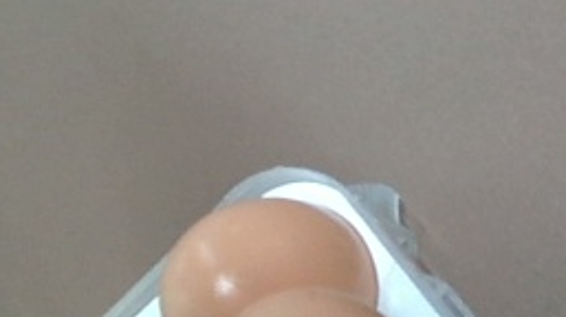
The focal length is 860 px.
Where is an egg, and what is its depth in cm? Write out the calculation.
Position in the image: (256, 247)
Opposite edges: (161, 299), (360, 236)
Apparent size = √((360 − 161)² + (299 − 236)²) = 209 px
Real size ≈ 4.3 cm
Depth = focal length × real size / apparent size = 860 × 4.3 / 209 = 17.7 cm
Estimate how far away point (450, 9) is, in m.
0.239
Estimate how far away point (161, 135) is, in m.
0.263
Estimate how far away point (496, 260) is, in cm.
21.0
